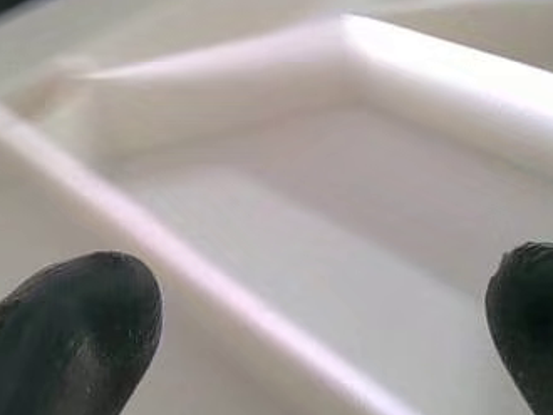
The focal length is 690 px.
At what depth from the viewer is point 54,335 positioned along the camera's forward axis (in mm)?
71

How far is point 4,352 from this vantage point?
0.223ft

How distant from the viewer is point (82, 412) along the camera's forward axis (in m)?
0.072

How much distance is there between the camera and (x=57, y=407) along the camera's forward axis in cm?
6.6

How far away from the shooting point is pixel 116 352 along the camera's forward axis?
0.083 metres

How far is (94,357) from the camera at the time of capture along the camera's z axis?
7.8cm

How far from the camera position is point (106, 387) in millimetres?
81

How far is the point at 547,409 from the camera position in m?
0.087
